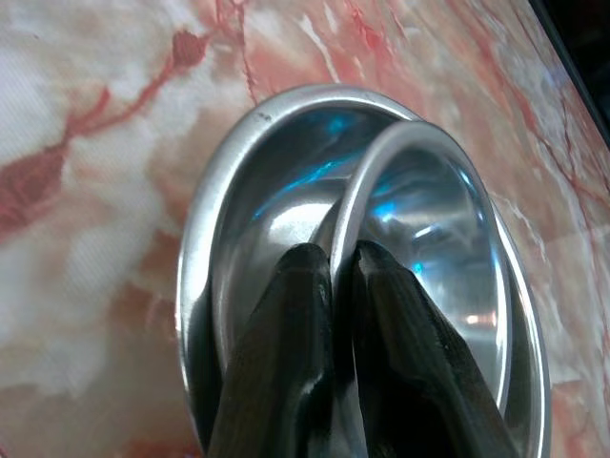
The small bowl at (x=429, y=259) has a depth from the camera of 16.7 centimetres.
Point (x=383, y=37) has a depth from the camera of 27.4 centimetres.
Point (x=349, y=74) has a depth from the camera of 23.1 centimetres.
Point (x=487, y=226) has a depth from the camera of 16.4 centimetres.
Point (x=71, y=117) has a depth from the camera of 12.4 centimetres.
